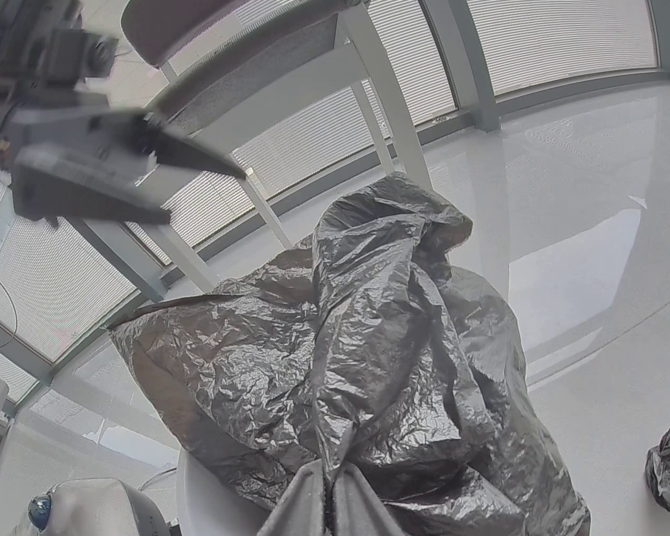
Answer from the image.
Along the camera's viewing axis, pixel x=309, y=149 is 997 mm out.
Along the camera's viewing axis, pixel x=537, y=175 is 604 mm out.
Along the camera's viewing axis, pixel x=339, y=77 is 252 mm out.
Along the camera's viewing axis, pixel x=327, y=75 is 249 mm out.
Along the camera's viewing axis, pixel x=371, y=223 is 131 mm out.
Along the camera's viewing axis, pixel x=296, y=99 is 262 mm out.
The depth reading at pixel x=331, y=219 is 138 mm.
